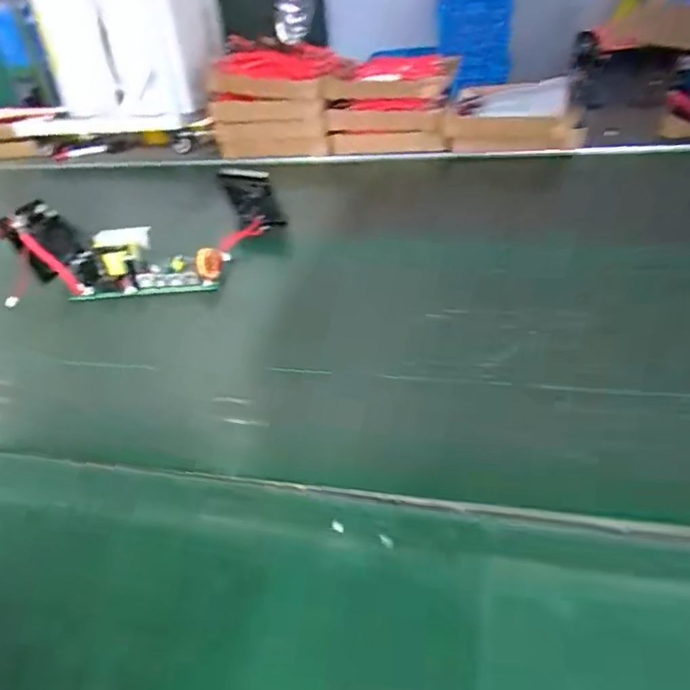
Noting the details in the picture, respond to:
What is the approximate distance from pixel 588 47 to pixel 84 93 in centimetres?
131.9

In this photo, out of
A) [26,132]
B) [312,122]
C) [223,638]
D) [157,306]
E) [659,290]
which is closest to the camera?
[223,638]

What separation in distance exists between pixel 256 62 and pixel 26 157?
27.04 inches

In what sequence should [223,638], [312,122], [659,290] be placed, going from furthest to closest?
[659,290] > [312,122] > [223,638]

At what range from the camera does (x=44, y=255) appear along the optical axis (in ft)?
2.14

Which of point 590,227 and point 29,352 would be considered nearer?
point 590,227

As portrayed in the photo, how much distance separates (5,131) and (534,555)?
1.50 metres

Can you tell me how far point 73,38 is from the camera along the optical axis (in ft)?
3.95

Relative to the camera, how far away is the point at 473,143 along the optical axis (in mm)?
944

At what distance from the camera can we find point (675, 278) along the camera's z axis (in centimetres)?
110.6

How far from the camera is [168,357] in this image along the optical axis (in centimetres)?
203.7

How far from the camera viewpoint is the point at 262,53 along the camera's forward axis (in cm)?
100.7

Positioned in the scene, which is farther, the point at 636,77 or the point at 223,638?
the point at 636,77

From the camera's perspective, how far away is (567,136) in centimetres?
89.2

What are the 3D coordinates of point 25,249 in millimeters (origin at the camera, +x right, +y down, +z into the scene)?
(-404, -120, 668)

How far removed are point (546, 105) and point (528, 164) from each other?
0.370 feet

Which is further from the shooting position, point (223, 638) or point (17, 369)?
point (17, 369)

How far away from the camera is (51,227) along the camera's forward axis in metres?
0.69

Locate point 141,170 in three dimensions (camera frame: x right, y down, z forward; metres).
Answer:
(-0.471, -0.404, 1.220)

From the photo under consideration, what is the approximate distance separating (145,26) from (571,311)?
111.9 centimetres

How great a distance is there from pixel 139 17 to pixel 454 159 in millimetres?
729

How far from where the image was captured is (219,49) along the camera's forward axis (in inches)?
42.85

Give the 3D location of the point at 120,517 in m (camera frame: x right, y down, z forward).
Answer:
(-0.158, 0.121, 0.371)
